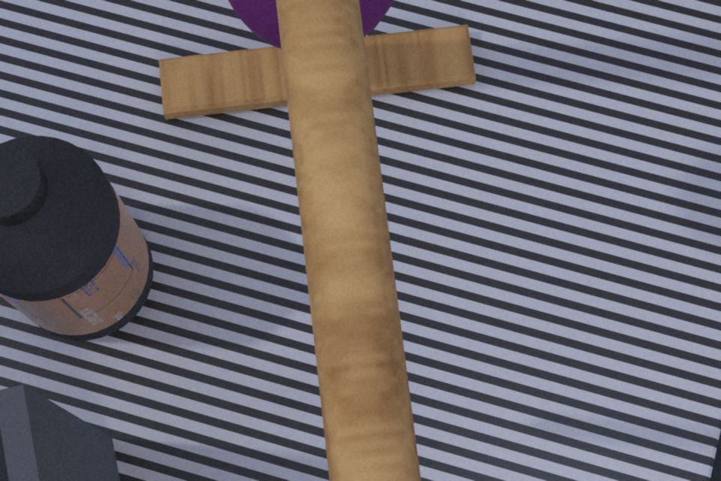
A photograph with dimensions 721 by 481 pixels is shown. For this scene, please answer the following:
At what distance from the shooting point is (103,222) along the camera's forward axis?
0.550 meters

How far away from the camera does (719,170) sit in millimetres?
670

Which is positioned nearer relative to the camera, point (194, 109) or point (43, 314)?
point (43, 314)

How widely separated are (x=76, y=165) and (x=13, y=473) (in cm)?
14.1

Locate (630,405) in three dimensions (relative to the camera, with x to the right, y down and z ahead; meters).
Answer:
(0.131, 0.080, 0.640)

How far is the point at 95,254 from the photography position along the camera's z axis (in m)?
0.549

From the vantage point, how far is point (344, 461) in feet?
0.996

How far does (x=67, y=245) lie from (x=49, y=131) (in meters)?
0.156

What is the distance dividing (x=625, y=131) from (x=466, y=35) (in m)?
0.095

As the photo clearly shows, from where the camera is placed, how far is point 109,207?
553 millimetres

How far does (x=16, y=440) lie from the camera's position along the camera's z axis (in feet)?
1.535

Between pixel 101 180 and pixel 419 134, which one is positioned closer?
pixel 101 180

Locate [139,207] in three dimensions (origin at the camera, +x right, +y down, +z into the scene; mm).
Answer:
(-112, -17, 667)

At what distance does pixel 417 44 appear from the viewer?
2.217 ft

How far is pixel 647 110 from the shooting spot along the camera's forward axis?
679mm

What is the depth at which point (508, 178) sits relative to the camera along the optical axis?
0.670 m

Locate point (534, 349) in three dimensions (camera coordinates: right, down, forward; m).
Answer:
(0.085, 0.054, 0.647)

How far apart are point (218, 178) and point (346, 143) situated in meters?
0.356

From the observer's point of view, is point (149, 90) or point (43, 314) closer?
point (43, 314)

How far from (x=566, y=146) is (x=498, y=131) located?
0.036 meters

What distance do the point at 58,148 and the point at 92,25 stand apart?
0.520 ft
